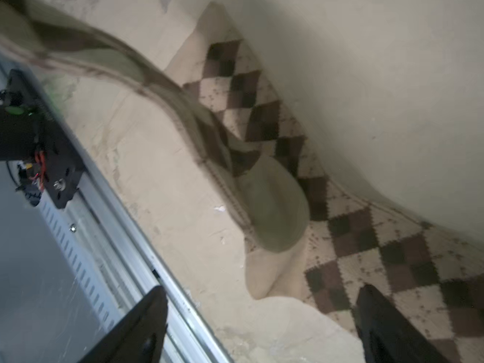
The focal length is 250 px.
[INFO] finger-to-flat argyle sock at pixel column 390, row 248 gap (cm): 8.3
